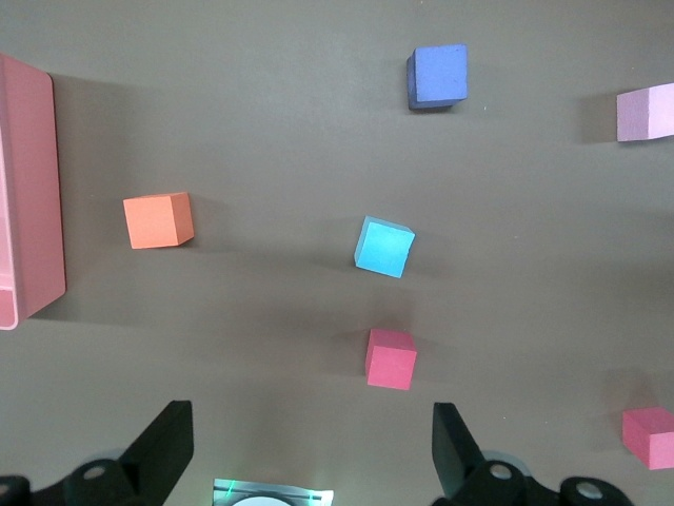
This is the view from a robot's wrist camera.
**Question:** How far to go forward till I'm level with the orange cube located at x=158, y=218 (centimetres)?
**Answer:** 34.8

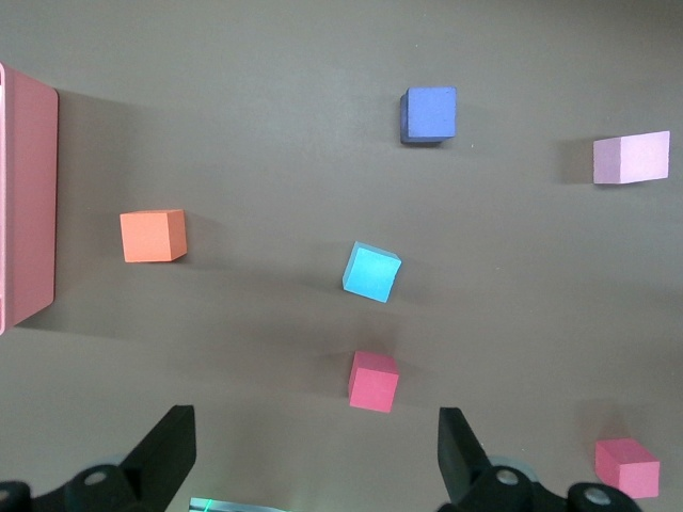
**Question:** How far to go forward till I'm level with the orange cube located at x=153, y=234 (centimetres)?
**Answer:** 36.6

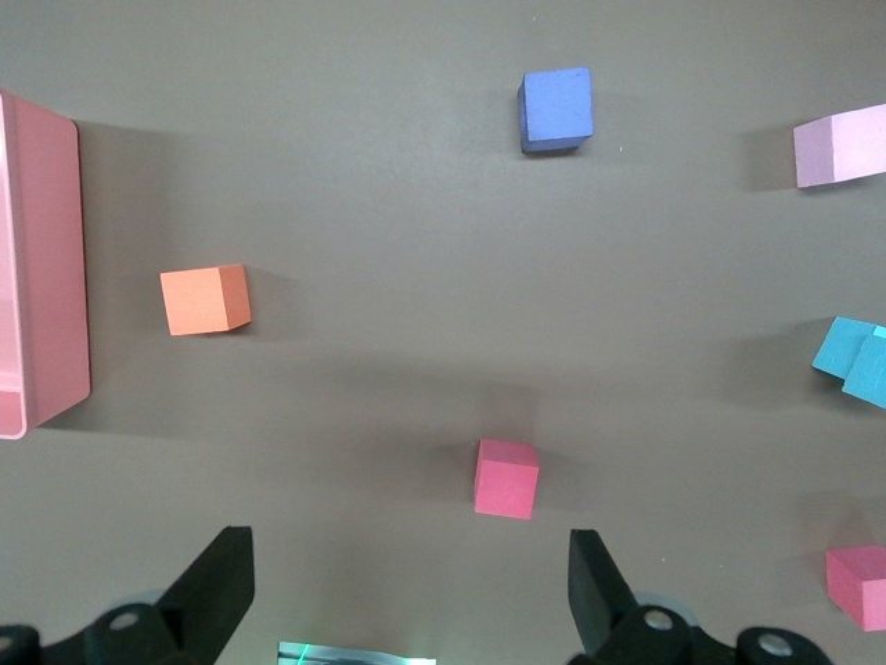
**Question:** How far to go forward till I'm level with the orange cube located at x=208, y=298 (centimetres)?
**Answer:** 36.5

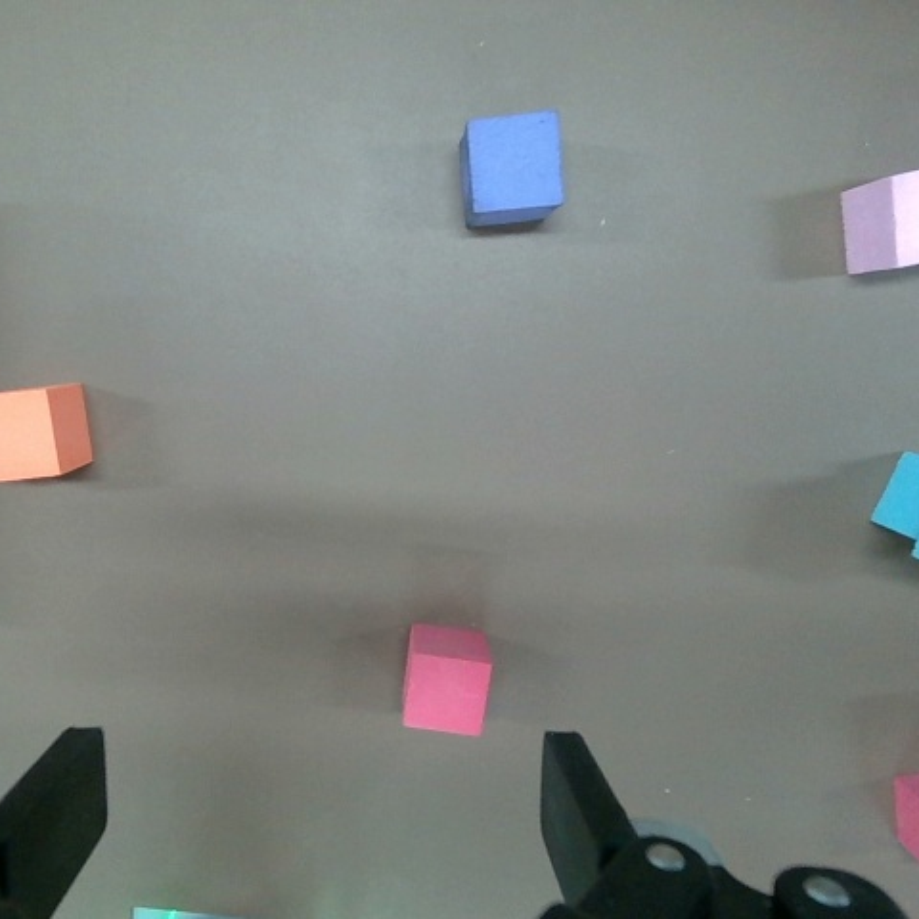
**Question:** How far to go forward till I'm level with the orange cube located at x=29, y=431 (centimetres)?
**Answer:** 36.2

